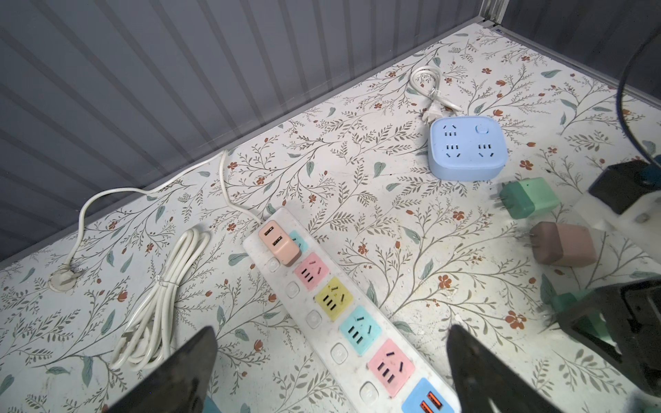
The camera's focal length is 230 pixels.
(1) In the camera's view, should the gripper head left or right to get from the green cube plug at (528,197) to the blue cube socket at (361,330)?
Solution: Left.
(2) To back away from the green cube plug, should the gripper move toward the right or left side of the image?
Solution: Left.
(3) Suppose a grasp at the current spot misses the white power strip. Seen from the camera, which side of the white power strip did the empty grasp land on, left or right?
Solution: Left.
